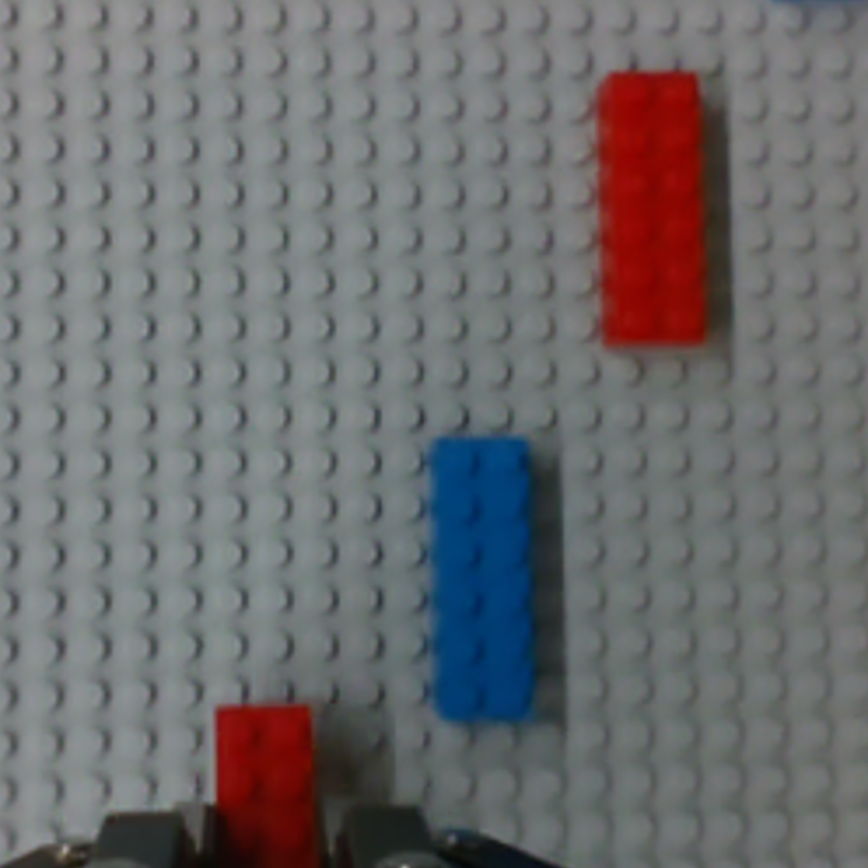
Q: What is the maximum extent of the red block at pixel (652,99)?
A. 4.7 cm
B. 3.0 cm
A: A. 4.7 cm
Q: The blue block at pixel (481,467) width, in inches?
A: 0.6 in
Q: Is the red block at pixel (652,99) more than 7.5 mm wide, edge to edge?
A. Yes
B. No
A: A. Yes
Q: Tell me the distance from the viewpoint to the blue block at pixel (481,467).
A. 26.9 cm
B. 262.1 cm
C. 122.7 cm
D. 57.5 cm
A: A. 26.9 cm
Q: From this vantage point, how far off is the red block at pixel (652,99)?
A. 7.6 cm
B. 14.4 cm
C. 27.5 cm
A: C. 27.5 cm
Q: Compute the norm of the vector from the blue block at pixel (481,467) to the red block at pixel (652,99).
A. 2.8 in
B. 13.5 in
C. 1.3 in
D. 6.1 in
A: A. 2.8 in
